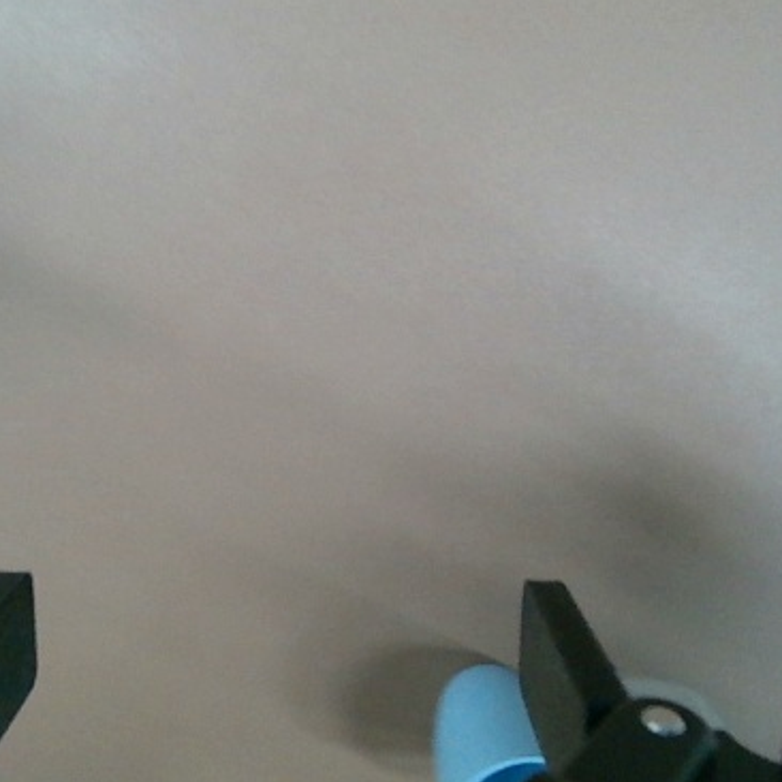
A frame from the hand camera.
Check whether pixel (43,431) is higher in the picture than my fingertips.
yes
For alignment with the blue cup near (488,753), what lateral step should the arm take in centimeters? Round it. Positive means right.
8
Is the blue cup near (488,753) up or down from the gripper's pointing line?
down
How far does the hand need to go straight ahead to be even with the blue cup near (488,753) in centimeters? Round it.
20
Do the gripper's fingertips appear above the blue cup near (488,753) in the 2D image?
yes
